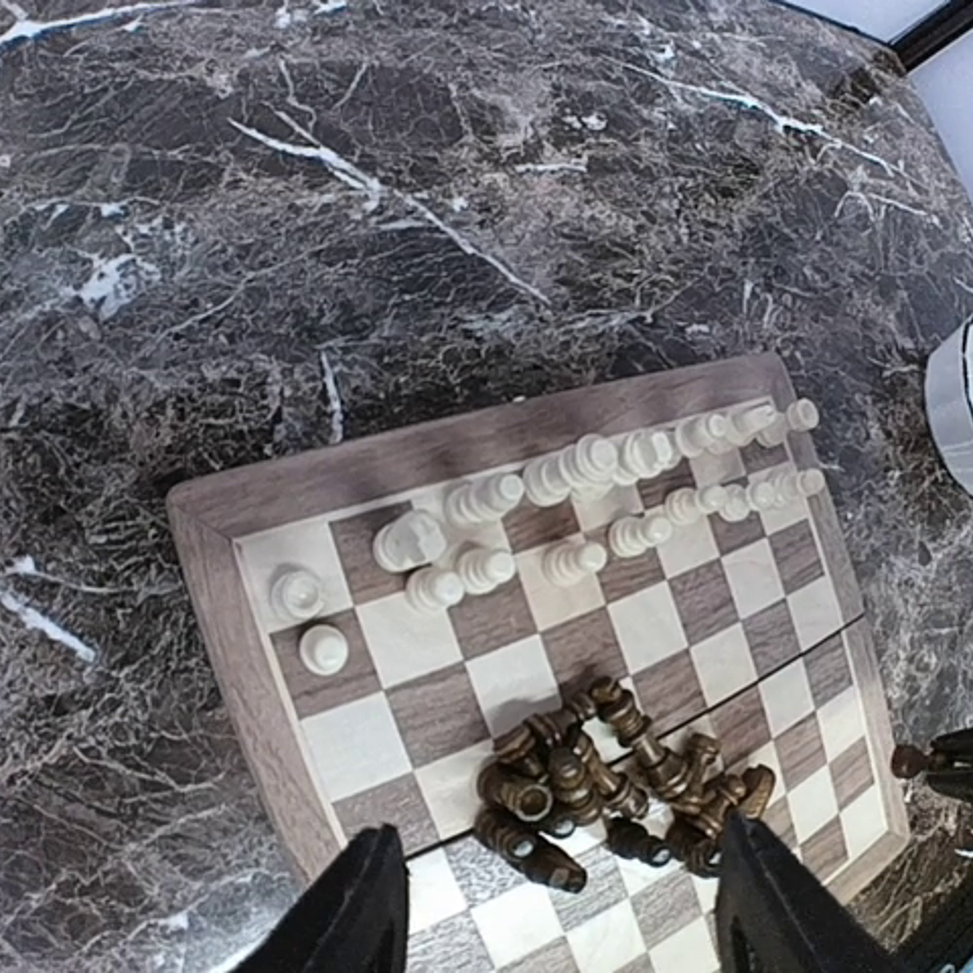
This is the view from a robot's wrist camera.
Along the line the hand is pointing, how far ahead of the fingertips does the pawn at column 434, row 588 lie? Report lengths in mm. Return JSON.
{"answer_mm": 121}
Please say if the board at column 736, row 617 is on the left or right of the tool. Return JSON.
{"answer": "right"}
Which way must you shift to be aligned with the white bowl at column 961, row 400: left or right? Return JSON.
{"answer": "right"}
Before grasping the pawn at column 434, row 588, should you move the gripper right? Return JSON.
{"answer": false}
How far away from the viewer does the board at column 736, row 617 sit? Report lengths in mm. Return JSON.
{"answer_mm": 293}
Would the hand remain short of the white bowl at column 961, row 400 following a 400 mm forward move along its axis? Return JSON.
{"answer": false}
